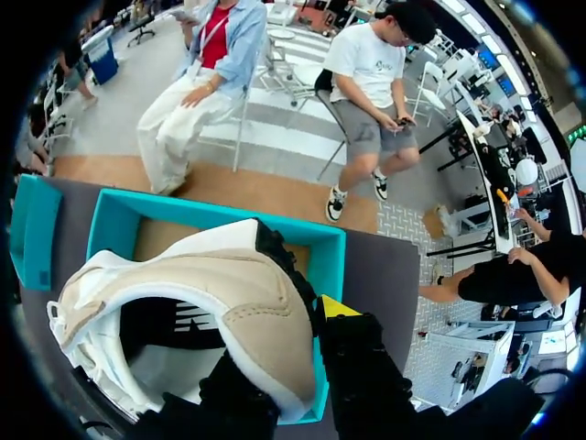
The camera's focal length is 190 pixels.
<question>Pick the nearer of the teal shoebox located at x=331, y=252 and point x=202, y=86.</question>
<answer>The teal shoebox located at x=331, y=252</answer>
<question>Who's closer to the camera, point x=198, y=218 or point x=349, y=181?</question>
<answer>Point x=198, y=218</answer>
<question>Distance of the teal shoebox located at x=331, y=252 relative to point x=202, y=86?</question>
<answer>Around 0.899 meters</answer>
<question>If you measured from the camera, how much farther would point x=327, y=201 be than point x=211, y=212?</question>
<answer>Around 1.067 meters</answer>
<question>Does point x=183, y=138 appear deeper in the image than point x=182, y=280? (yes/no)</question>
<answer>Yes</answer>
<question>Give me the direct distance from point x=211, y=212 to point x=327, y=201.</question>
<answer>Around 1.107 meters</answer>
<question>Point x=182, y=280 from point x=198, y=218, distance?</question>
<answer>Around 0.217 meters</answer>
